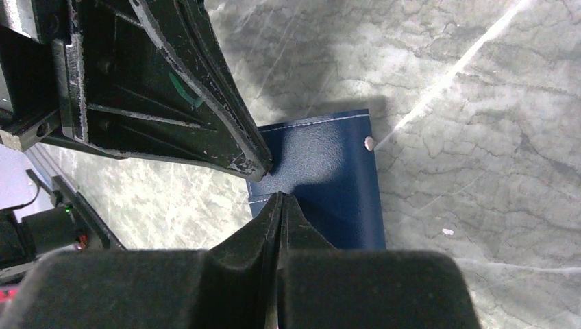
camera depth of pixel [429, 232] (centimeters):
13.6
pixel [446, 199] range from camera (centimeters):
12.9
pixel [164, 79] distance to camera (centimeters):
11.9
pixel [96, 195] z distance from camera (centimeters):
41.9
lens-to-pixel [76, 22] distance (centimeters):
9.1
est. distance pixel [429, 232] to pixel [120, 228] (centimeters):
38.8
